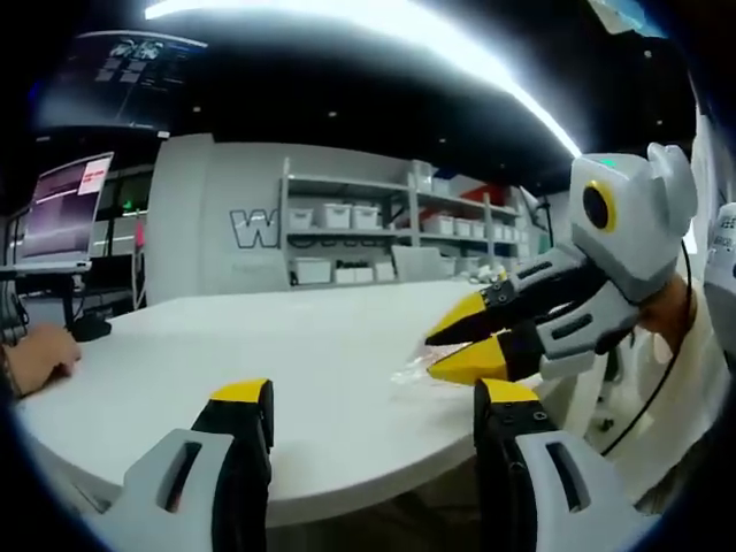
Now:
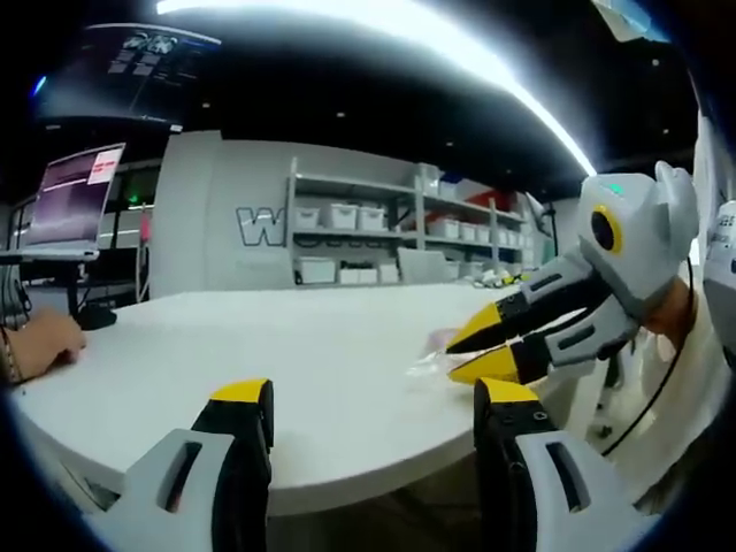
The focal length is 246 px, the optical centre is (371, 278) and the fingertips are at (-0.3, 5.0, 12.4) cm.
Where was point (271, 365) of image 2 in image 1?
[269, 367]
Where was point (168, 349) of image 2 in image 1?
[162, 357]
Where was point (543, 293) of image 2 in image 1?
[532, 281]
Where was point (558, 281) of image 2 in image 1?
[548, 269]
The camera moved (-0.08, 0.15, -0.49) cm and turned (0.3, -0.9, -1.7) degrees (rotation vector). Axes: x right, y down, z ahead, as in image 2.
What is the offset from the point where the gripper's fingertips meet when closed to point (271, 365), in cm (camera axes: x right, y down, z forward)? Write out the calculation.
Match in image 1: (269, 367)
Lens distortion: too large to triangulate
Depth by eye ≈ 21.1 cm
Right of the camera ≈ -9.5 cm
Down from the camera ≈ 8.3 cm
Offset = (right, down, depth) - fingertips = (-9.5, 8.3, 21.1) - (-0.3, 5.0, 12.4) = (-9.2, 3.3, 8.7) cm
If I closed now, would that point be between the fingertips? no
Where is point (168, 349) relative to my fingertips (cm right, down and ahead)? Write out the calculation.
Match in image 1: (162, 357)
Lens distortion: too large to triangulate
Depth by eye ≈ 20.5 cm
Right of the camera ≈ -23.8 cm
Down from the camera ≈ 8.3 cm
Offset = (right, down, depth) - fingertips = (-23.8, 8.3, 20.5) - (-0.3, 5.0, 12.4) = (-23.5, 3.3, 8.1) cm
If I closed now, would that point be between the fingertips? no
